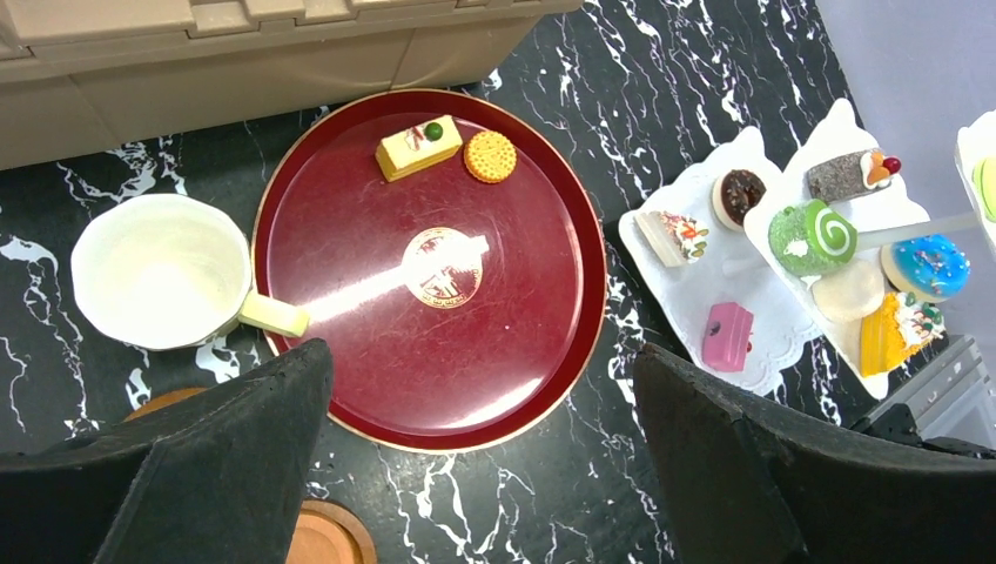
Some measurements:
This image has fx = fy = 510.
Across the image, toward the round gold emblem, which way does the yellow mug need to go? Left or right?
right
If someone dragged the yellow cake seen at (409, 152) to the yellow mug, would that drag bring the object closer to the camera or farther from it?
closer
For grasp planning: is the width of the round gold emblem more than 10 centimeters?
no
